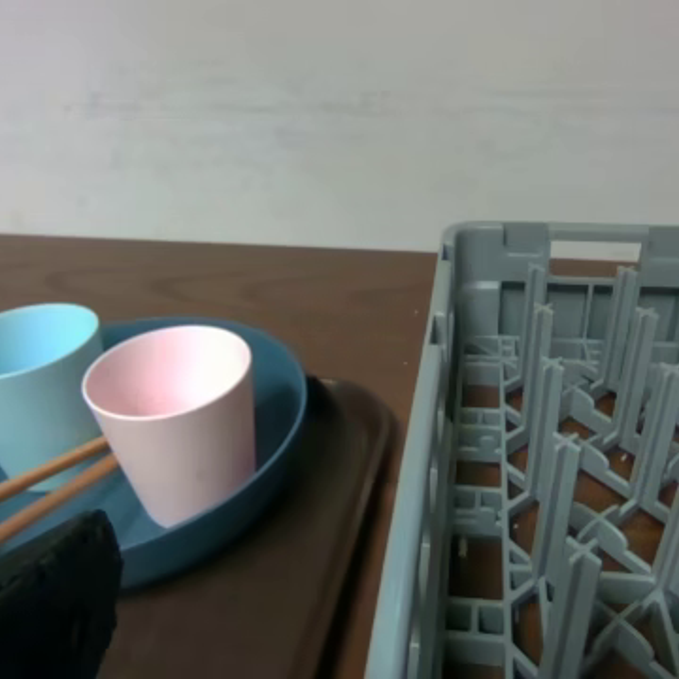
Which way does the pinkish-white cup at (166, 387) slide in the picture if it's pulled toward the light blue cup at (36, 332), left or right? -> left
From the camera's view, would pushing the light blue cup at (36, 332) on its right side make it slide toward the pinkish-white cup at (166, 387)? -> no
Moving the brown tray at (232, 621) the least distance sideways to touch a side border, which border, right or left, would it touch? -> left
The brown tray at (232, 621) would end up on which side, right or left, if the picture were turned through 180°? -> right
